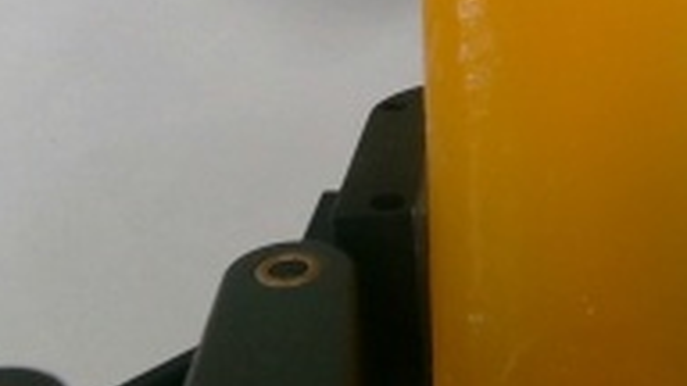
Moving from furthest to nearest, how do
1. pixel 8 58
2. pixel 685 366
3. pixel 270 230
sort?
pixel 8 58, pixel 270 230, pixel 685 366

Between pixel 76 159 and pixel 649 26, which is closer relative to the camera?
pixel 649 26

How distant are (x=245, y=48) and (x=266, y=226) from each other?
5.2 centimetres

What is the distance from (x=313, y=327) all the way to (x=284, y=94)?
159mm

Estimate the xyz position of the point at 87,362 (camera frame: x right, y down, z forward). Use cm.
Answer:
(-6.4, 4.4, 21.9)

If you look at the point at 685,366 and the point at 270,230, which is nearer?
the point at 685,366

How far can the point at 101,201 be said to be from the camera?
0.746 ft

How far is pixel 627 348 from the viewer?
0.070 metres

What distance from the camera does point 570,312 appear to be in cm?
7.1

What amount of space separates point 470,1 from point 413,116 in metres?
0.032

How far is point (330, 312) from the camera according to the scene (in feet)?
0.236

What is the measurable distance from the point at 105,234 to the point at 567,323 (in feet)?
0.574

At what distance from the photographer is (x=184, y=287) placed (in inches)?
8.59

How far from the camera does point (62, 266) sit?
226 millimetres

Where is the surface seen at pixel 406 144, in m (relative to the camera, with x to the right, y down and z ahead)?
(0.008, -0.006, 0.096)

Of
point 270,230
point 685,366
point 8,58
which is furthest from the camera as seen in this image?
point 8,58

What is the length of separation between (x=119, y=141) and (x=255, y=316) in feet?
0.550

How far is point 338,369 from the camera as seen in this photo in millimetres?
65

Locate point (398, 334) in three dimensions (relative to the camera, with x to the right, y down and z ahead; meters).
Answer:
(0.006, 0.015, 0.083)

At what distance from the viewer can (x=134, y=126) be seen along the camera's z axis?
230 mm

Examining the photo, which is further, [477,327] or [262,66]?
[262,66]

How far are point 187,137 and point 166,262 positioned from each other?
0.113 feet

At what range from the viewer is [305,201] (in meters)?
0.217
